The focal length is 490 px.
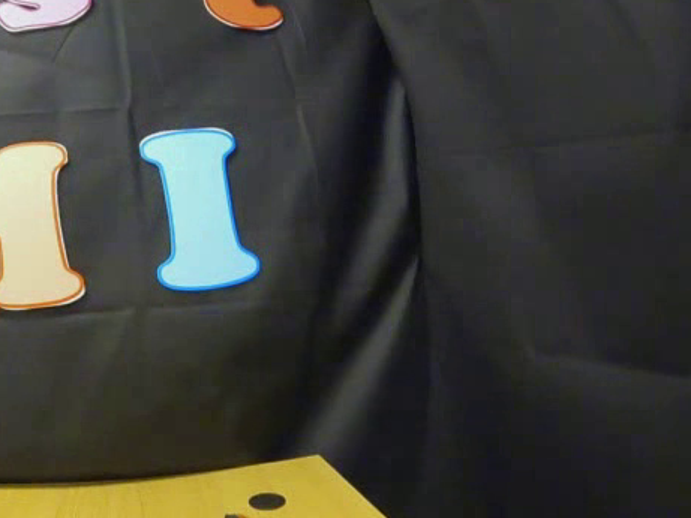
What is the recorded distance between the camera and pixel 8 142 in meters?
0.66

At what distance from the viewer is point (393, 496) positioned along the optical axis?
3.245 ft

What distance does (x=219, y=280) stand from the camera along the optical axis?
79.9 cm

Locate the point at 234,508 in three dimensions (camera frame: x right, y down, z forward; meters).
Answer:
(-0.133, 0.423, 0.632)

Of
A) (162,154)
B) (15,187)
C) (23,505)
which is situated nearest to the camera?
(23,505)

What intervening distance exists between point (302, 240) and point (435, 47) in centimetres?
61.6

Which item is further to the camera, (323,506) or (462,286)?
(462,286)

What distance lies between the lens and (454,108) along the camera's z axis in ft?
3.26

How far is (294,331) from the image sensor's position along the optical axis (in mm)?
858

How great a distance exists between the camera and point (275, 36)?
996 millimetres

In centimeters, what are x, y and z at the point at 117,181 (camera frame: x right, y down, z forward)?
(-37.5, -15.7, 74.8)

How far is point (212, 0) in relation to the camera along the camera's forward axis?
96.6 centimetres

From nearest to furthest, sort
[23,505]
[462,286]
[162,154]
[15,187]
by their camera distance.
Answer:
[23,505] → [15,187] → [162,154] → [462,286]

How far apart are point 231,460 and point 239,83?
825 mm

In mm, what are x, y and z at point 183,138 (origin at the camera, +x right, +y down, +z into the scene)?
(-275, -253, 822)

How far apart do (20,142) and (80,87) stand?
6.89 inches

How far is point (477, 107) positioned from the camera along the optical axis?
3.120ft

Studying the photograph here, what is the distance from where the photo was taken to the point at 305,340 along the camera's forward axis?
873 millimetres

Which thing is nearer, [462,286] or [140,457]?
[140,457]

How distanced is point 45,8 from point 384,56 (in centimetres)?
78.0

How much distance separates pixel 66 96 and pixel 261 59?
1.385ft

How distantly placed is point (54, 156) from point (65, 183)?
59 millimetres

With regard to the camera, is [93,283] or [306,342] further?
[306,342]
